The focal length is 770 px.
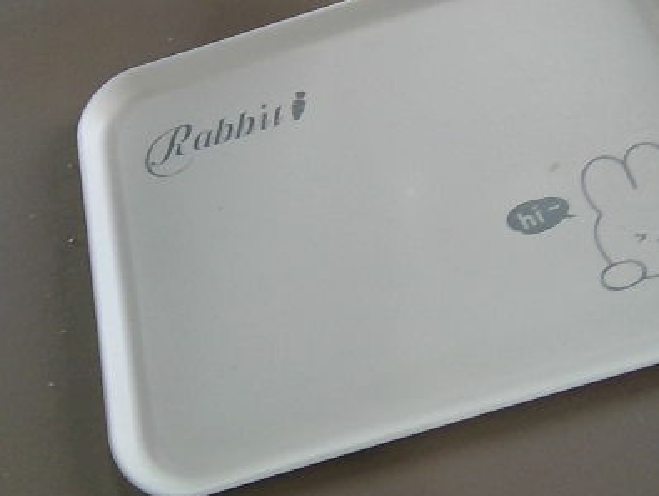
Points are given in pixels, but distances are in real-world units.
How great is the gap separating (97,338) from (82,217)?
6.0cm

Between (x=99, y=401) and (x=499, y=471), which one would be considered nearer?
(x=499, y=471)

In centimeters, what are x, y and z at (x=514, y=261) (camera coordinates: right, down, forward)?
(8.1, 0.6, 33.9)

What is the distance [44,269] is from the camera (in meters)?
0.356

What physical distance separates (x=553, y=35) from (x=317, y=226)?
0.152 meters

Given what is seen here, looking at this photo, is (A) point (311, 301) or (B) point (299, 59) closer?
(A) point (311, 301)

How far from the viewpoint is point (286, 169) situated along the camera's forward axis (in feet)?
1.199

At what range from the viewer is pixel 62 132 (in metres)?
0.383

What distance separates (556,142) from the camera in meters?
0.358

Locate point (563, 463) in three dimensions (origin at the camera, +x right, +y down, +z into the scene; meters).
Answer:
(0.093, 0.086, 0.308)

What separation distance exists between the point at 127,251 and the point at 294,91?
0.112 meters

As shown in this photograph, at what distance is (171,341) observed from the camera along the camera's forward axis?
0.339m

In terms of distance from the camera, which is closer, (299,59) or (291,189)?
(291,189)

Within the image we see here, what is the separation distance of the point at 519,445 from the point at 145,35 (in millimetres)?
272

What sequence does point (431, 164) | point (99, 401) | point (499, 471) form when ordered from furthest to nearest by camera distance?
point (431, 164), point (99, 401), point (499, 471)

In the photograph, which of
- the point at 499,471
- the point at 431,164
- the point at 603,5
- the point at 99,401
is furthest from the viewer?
the point at 603,5

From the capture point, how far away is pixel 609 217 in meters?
0.342

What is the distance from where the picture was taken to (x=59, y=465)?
1.059ft

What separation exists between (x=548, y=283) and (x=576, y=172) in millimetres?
56

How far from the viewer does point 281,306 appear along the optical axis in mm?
341

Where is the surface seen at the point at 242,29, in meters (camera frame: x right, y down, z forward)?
(-0.045, -0.113, 0.398)

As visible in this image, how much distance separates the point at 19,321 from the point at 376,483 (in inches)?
6.84

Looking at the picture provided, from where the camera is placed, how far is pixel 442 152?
36.2cm
